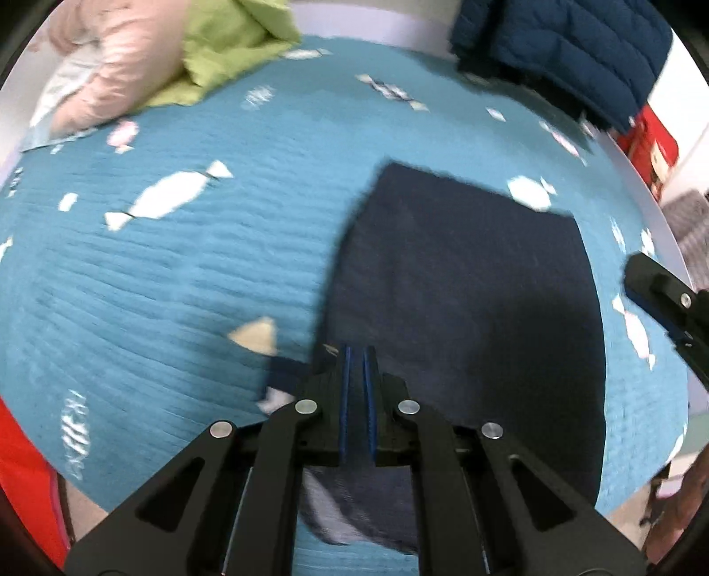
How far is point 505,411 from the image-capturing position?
18.4 centimetres

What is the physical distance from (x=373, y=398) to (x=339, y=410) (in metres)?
0.012

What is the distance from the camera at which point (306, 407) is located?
2.97 inches

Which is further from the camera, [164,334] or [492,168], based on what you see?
[492,168]

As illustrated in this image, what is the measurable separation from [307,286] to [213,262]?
3.76 inches

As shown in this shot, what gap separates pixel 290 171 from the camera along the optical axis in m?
0.300

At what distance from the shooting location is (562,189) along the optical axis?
0.384m

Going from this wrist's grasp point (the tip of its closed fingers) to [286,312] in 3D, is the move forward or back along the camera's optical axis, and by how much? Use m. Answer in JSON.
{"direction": "forward", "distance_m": 0.093}

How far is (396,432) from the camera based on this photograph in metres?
0.070

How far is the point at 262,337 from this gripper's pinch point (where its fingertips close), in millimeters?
110

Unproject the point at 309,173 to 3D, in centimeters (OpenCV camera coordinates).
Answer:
(-5.4, -13.2, 30.2)

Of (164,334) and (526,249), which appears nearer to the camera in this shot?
(164,334)

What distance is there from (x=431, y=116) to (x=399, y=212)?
0.911 ft

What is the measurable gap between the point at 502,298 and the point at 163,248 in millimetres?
346

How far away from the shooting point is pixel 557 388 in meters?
0.188

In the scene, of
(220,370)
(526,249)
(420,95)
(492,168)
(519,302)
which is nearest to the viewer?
(220,370)

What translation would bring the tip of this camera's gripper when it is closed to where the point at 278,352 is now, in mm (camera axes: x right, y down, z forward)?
(-61, 19, 77)

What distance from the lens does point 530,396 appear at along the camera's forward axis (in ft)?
0.620

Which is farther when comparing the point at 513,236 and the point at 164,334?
the point at 513,236

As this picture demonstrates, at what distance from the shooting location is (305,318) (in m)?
0.224

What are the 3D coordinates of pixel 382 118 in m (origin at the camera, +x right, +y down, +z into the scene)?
(0.045, -0.270, 0.382)

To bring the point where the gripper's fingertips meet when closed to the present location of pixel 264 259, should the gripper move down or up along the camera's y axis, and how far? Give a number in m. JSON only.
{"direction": "up", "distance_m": 0.058}

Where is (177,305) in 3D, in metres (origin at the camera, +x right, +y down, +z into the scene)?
(-0.161, 0.019, 0.208)

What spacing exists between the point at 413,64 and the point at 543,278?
0.685m

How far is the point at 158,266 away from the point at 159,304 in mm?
43

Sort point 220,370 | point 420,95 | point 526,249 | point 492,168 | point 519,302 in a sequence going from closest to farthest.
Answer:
point 220,370 → point 519,302 → point 526,249 → point 492,168 → point 420,95

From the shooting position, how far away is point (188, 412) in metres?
0.170
